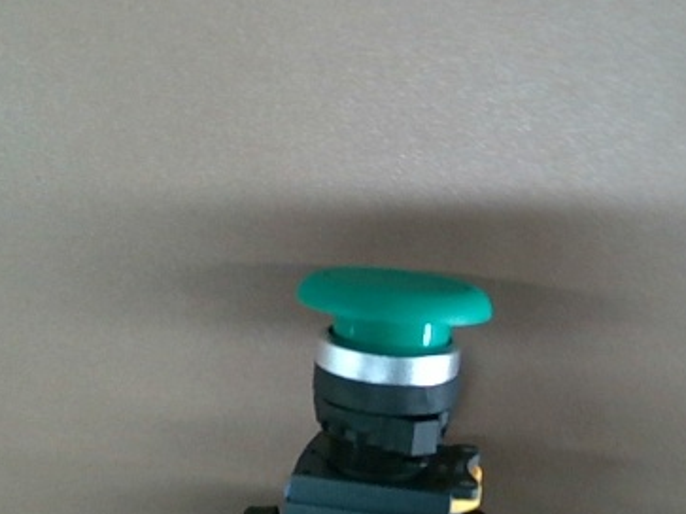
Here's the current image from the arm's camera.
Depth to the green-capped button at (384,314), please. No need to be exact.
Answer: 0.14 m
Quick one: the spot at pixel (155,51) nearer the lens than the spot at pixel (371,458)? Answer yes or no.
Answer: No
From the camera, how far is the spot at pixel (414,36)? No need to be exact.
Answer: 0.17 m
is the spot at pixel (356,102) further away than 0.1 m from cam
Answer yes or no.
Answer: Yes
what depth is the spot at pixel (324,257) at
No need to be exact.
Answer: 0.18 m
Verify: the spot at pixel (439,505) has smaller depth from the camera than the spot at pixel (29,180). Answer yes or no.
Answer: Yes
